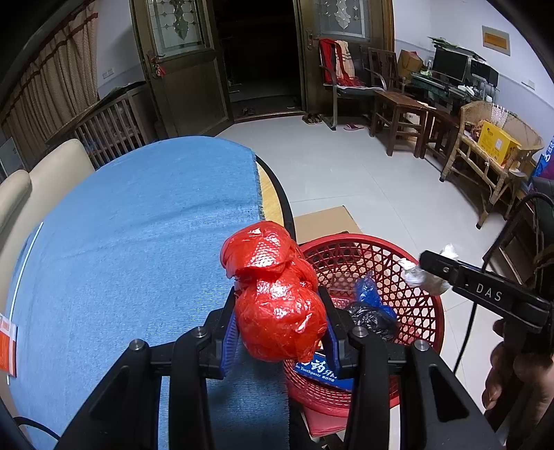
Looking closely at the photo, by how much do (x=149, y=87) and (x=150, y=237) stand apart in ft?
5.579

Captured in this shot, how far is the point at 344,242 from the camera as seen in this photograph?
0.304m

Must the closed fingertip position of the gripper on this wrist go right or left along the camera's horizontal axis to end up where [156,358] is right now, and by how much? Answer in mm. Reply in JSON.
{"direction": "left", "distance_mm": 46}

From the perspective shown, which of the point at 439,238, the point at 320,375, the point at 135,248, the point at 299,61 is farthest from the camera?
the point at 299,61

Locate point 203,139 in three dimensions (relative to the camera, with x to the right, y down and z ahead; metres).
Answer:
(-0.188, -0.255, 0.488)

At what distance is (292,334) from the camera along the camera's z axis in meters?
0.077

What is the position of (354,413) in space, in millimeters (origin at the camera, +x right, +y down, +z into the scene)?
(22, 49, 42)

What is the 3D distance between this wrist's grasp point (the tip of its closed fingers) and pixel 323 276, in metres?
0.207

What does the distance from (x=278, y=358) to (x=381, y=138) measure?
217.6 cm

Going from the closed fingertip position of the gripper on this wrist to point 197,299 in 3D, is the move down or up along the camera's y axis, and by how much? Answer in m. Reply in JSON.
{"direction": "down", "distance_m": 0.029}

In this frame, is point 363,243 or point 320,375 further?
point 363,243

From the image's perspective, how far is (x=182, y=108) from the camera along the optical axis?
152.1 cm

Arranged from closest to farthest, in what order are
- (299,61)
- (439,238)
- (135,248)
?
(135,248) < (439,238) < (299,61)

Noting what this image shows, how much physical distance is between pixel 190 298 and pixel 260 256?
15.3cm

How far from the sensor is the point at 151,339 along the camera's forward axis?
0.177 m

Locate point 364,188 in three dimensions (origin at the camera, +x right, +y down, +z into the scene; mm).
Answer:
(567, -315, 1266)

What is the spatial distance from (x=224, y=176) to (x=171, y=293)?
0.221 metres

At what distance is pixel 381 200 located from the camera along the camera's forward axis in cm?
118.0

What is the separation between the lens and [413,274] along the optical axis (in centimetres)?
17.8

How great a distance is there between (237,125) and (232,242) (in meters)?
2.508

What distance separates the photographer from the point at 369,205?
1.165 m

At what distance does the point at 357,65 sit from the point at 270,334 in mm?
2643

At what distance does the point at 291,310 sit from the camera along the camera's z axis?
0.259ft

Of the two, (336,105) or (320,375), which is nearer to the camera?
(320,375)

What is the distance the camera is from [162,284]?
22.1cm

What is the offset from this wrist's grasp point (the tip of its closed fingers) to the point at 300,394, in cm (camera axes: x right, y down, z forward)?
(2.5, 12.4, 4.2)

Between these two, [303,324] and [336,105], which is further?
[336,105]
